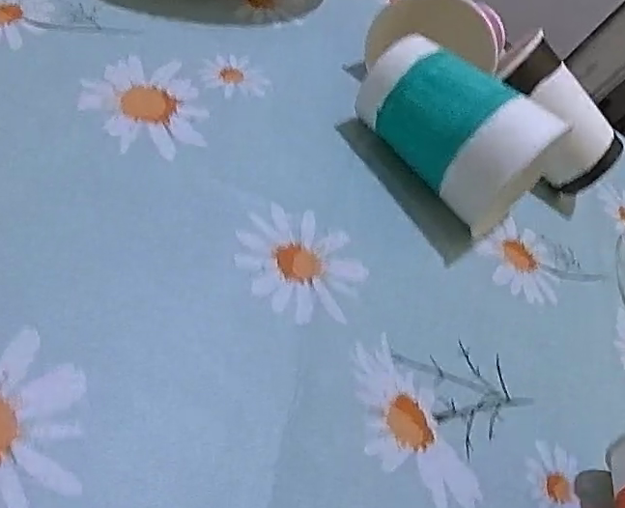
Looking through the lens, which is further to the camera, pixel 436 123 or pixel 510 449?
pixel 436 123

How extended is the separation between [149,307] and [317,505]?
8.7 centimetres

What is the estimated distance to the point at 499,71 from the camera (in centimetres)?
31.5

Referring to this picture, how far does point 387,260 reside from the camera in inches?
10.23

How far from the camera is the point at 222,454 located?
0.18 meters

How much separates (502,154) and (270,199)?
101mm

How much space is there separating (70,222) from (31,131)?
0.169ft

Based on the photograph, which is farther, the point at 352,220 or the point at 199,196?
the point at 352,220

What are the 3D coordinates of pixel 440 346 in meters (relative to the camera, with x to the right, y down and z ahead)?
(0.053, 0.038, 0.242)

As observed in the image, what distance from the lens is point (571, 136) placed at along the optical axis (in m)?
0.33

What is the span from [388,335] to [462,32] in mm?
175

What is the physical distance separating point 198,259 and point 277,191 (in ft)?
0.18

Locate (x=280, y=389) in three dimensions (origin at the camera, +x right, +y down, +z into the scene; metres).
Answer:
(-0.011, 0.045, 0.200)

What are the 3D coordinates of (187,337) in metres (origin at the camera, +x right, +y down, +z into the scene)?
(-0.043, 0.026, 0.199)

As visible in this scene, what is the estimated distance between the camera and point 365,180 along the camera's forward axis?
0.29 metres

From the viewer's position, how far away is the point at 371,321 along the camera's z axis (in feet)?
0.77

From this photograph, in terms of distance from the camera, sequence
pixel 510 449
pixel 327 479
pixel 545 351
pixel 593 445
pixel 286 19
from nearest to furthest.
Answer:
pixel 327 479
pixel 510 449
pixel 593 445
pixel 545 351
pixel 286 19

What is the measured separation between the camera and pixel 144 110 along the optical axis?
0.26m

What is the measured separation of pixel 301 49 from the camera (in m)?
0.34

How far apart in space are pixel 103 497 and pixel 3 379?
0.05m

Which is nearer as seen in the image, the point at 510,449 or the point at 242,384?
the point at 242,384

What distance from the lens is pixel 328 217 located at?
26.2cm

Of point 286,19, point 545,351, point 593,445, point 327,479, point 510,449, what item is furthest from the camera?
point 286,19
